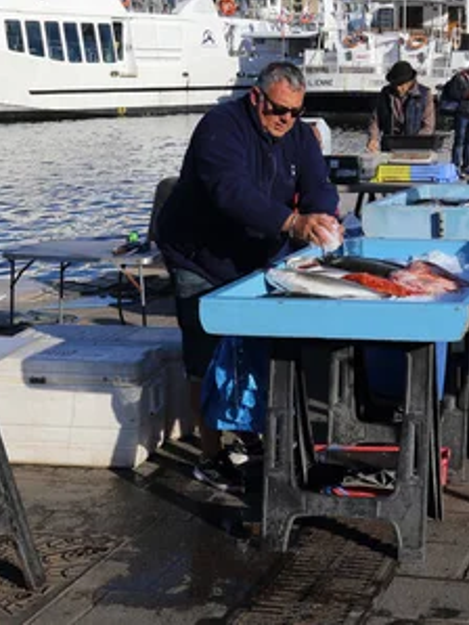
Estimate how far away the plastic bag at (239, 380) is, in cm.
504.3
